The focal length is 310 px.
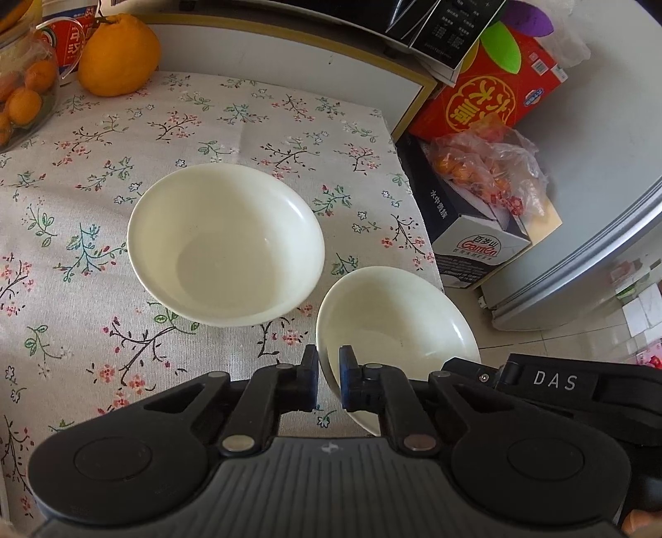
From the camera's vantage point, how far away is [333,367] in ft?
0.517

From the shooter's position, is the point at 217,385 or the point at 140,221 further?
the point at 140,221

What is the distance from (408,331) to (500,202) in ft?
1.640

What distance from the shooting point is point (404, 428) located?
0.065 metres

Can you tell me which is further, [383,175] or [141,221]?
[383,175]

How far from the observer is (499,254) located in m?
0.631

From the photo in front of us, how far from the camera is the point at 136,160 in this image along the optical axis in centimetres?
21.5

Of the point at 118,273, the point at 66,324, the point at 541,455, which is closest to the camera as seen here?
the point at 541,455

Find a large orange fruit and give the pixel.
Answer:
(117, 54)

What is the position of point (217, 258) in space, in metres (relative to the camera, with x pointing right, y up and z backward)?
(-0.077, 0.016, -0.203)

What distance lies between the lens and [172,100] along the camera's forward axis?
267mm

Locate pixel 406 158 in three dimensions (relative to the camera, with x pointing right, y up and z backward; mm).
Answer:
(177, 278, -642)

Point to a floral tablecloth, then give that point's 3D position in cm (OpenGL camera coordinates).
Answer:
(82, 232), at (-17.7, 3.5, -16.7)

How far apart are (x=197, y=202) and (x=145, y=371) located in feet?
0.375

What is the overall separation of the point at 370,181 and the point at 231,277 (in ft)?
0.605

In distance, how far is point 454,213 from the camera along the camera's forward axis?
1.686ft

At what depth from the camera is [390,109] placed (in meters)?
0.431

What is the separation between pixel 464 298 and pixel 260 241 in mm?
684

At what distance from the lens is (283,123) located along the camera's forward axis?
311mm
